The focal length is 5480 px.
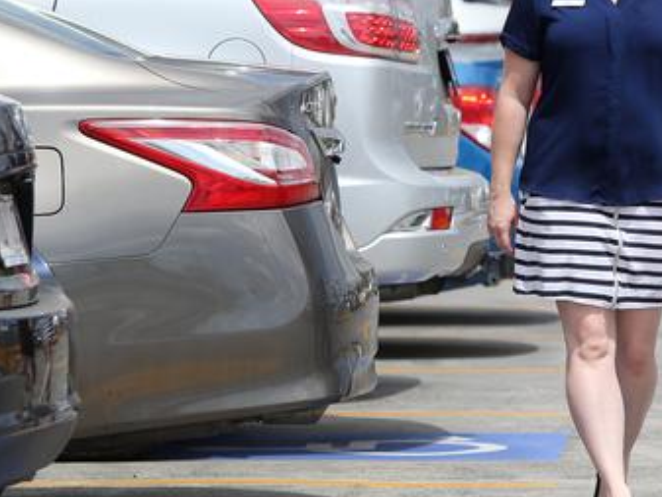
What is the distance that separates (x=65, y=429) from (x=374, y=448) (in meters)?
6.35

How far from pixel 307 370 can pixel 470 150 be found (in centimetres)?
922

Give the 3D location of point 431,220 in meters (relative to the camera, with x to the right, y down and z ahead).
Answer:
(0.35, -0.10, 19.20)

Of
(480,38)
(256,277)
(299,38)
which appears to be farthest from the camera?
(480,38)

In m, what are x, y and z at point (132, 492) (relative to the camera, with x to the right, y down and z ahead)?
(-0.59, 0.72, 16.32)

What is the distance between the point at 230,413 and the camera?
45.6ft

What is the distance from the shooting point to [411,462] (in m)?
17.3

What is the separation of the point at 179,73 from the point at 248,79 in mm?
271

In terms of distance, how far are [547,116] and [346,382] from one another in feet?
2.94

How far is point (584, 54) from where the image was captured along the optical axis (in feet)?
46.9

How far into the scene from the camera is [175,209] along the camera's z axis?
13.7m

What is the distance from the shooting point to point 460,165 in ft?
76.0

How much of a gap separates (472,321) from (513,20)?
12.4 m

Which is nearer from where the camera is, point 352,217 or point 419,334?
point 352,217

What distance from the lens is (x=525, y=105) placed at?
14545mm

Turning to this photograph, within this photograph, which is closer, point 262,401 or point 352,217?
point 262,401

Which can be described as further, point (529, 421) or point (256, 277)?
point (529, 421)

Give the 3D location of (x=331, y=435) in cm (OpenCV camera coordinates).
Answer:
(0, 63, 1864)

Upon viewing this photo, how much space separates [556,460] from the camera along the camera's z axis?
1730 centimetres

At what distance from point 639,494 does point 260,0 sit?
115 inches

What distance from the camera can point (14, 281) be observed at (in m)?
11.2

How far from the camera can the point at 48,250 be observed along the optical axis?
13.7 m

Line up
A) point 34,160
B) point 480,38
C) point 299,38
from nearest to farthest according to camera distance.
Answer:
point 34,160, point 299,38, point 480,38
